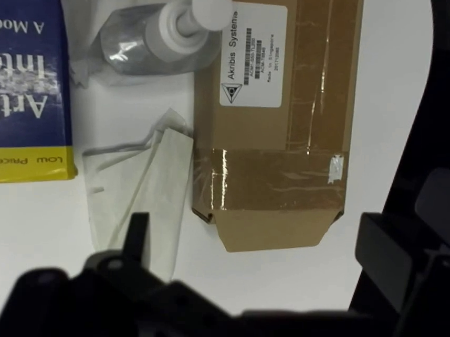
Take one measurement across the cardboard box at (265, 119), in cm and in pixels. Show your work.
Real size ~ 13.2 cm
Edges: (195, 113), (350, 127)
Size in the image = sqrt((350 - 195)**2 + (127 - 113)**2) = 156 px
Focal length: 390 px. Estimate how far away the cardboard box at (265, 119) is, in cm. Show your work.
Distance = focal length * real size / size in the image = 390 * 13.2 / 156 = 33.0 cm
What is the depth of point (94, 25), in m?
0.292
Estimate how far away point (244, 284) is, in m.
0.395
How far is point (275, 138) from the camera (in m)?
0.310
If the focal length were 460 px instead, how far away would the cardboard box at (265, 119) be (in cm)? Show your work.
Distance = focal length * real size / size in the image = 460 * 13.2 / 156 = 38.9 cm
